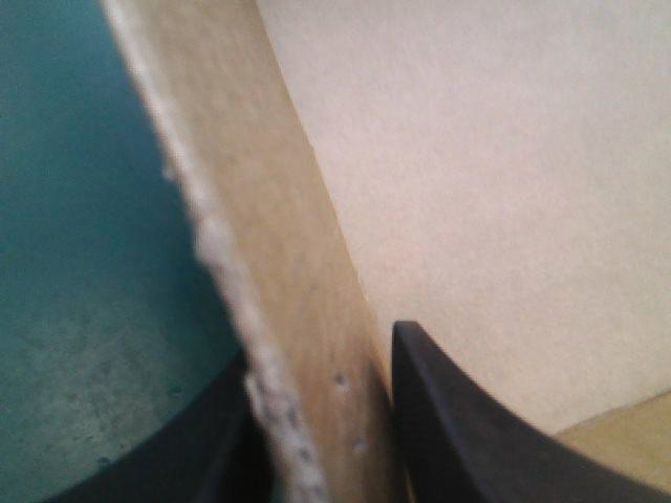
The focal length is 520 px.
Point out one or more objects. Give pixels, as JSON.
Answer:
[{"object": "wall", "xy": [266, 220]}]

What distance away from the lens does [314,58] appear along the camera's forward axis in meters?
0.144

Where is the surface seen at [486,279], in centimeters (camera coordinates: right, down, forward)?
(4.7, 1.6, 15.8)

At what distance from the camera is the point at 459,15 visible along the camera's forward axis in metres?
0.151

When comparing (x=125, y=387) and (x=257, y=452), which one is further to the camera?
(x=125, y=387)

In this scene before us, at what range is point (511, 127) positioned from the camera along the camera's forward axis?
0.508 feet

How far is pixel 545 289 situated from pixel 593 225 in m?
0.024

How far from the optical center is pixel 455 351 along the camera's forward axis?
0.520 ft

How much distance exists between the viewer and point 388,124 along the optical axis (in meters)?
0.149

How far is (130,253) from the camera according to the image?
152mm

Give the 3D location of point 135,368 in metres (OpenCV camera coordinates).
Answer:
(-0.058, 0.043, 0.156)

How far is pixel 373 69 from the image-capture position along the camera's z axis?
14.8 cm

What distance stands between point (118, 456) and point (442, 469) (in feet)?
0.389

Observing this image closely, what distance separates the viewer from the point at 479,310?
0.519ft

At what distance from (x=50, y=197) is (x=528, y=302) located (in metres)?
0.144

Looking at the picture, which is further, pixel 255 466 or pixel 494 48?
pixel 494 48
